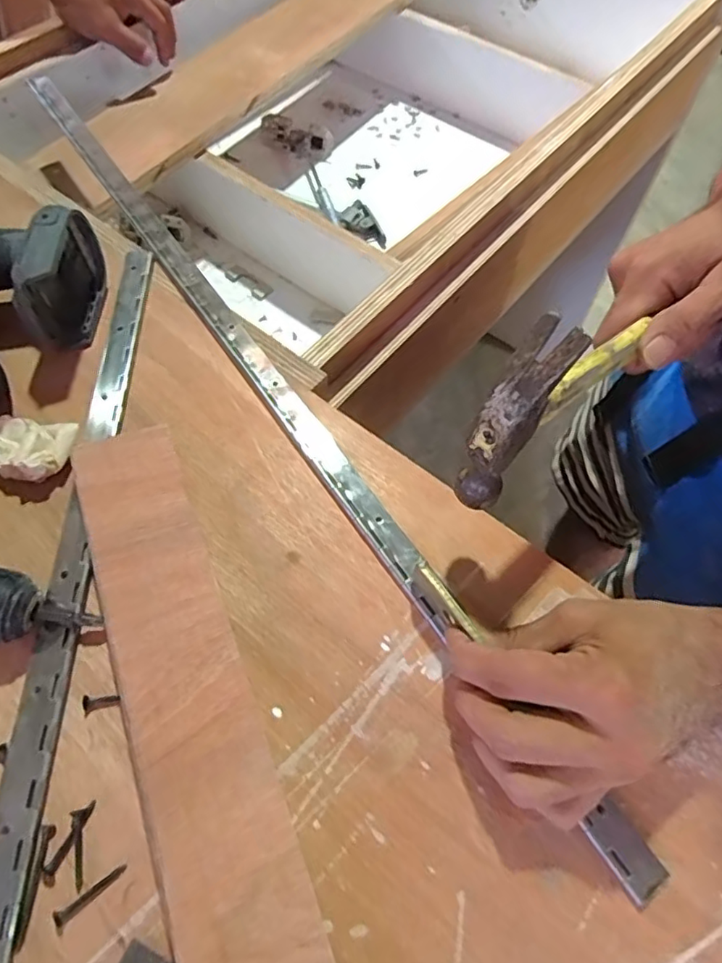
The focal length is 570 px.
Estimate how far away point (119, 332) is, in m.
0.42
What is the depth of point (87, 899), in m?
0.26
